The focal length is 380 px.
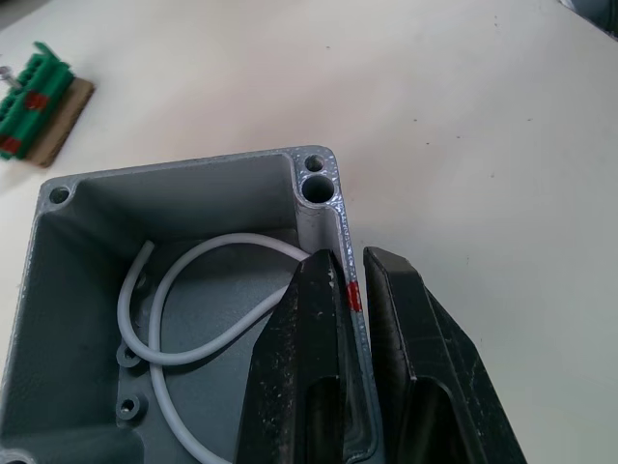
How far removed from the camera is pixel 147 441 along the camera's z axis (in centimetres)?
10.5

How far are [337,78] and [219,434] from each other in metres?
0.132

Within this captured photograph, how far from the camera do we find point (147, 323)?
0.383 ft

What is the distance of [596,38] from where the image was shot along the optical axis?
0.145m

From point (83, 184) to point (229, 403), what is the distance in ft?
0.231

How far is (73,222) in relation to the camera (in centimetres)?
9.5

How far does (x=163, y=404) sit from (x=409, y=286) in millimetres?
77

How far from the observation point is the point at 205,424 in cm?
10.5

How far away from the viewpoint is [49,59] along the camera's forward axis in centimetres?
15.5

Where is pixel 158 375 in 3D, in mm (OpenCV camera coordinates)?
(-43, 42, 108)

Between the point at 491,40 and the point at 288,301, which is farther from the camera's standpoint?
the point at 491,40

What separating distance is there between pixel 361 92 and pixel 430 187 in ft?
0.158

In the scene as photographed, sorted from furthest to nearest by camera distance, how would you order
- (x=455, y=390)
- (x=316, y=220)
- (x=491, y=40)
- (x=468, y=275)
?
(x=491, y=40)
(x=468, y=275)
(x=316, y=220)
(x=455, y=390)

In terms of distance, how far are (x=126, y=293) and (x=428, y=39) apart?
149 mm

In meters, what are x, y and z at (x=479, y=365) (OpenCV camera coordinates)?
(0.028, 0.022, 0.062)

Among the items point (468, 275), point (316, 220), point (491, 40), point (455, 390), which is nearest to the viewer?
point (455, 390)

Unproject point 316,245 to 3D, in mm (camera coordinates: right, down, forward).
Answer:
(2, 4, 105)

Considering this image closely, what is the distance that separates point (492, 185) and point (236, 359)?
100mm

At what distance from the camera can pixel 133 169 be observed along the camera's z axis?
0.092 meters

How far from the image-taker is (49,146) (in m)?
0.155

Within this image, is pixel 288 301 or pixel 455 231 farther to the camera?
pixel 455 231

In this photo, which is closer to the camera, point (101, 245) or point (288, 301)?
point (288, 301)

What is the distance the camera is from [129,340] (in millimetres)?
109
